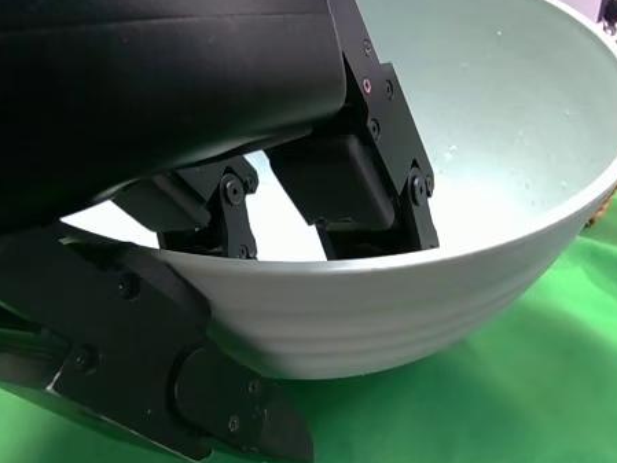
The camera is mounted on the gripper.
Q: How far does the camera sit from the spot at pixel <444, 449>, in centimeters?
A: 15 centimeters, roughly.
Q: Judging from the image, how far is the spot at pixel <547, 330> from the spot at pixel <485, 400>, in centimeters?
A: roughly 6 centimeters
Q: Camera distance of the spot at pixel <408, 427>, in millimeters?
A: Roughly 160 millimeters.
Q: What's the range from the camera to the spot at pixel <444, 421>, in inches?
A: 6 inches from the camera.
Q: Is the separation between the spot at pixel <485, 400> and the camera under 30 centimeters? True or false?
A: true
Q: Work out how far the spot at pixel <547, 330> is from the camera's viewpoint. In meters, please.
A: About 0.21 meters.
